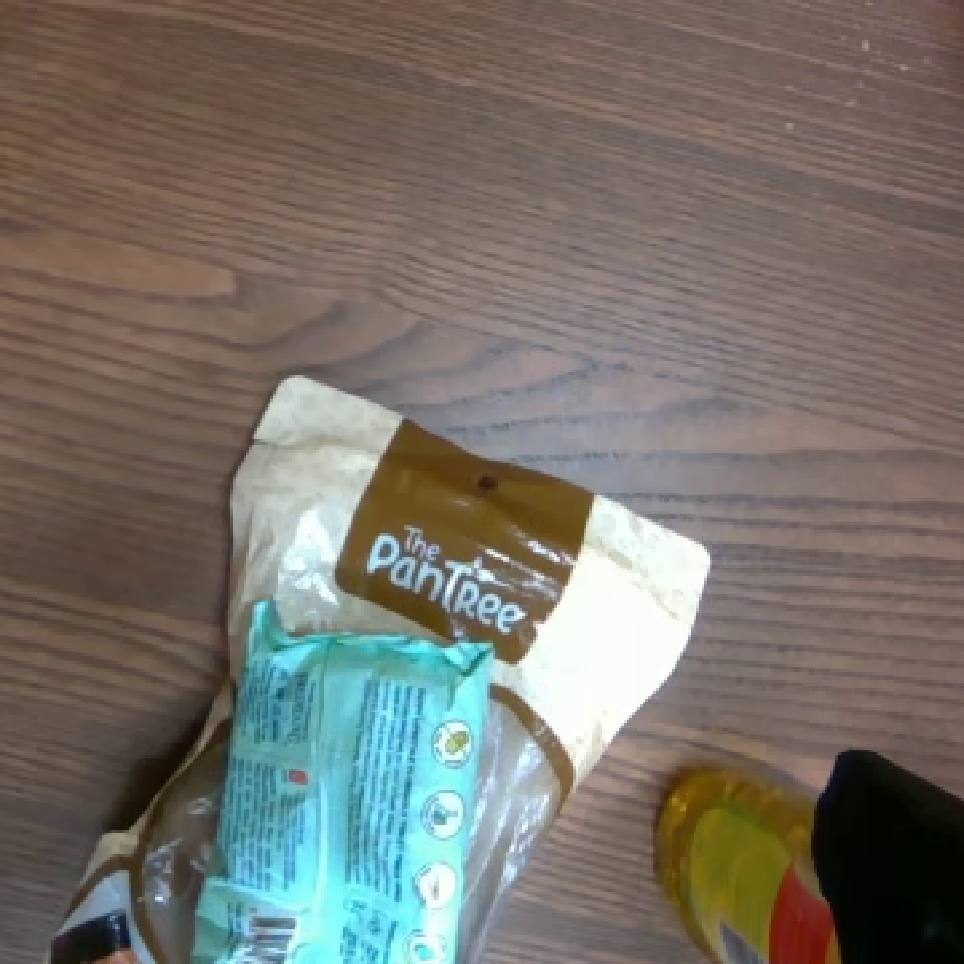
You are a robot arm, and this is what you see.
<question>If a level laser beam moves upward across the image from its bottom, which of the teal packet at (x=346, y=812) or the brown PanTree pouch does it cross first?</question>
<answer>the teal packet</answer>
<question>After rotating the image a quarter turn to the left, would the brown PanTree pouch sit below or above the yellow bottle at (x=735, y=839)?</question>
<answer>below</answer>
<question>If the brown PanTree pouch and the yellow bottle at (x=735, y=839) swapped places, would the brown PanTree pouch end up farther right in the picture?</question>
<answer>yes</answer>
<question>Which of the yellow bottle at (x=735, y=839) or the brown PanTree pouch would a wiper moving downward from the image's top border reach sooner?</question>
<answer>the brown PanTree pouch</answer>
